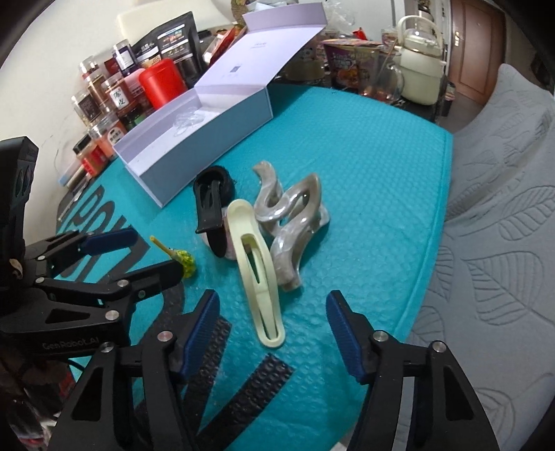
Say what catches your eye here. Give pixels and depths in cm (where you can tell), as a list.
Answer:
- cream hair clip (257,274): 14.7 cm
- cup-noodle tub (347,59): 29.9 cm
- cream kettle (420,62)

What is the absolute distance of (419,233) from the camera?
15.9 centimetres

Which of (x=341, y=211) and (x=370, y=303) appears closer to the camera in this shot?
(x=370, y=303)

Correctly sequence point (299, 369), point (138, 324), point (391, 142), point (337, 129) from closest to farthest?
1. point (299, 369)
2. point (138, 324)
3. point (391, 142)
4. point (337, 129)

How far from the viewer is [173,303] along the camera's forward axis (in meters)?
0.180

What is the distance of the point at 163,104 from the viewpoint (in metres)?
0.413

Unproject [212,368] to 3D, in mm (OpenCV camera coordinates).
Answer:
(-48, 106, 143)

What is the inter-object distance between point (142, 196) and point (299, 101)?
0.300 m

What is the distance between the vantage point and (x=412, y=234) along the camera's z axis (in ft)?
0.528

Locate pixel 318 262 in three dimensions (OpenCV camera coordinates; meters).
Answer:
(0.038, 0.021, 0.173)

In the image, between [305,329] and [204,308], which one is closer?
[204,308]

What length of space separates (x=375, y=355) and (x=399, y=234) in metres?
0.133

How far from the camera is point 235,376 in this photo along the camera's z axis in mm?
137

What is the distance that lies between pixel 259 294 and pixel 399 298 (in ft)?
0.350

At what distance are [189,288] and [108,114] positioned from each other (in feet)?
1.614

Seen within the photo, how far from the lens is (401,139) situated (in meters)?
0.219

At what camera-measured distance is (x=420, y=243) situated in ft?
0.508

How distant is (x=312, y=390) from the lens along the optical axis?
12.1 centimetres
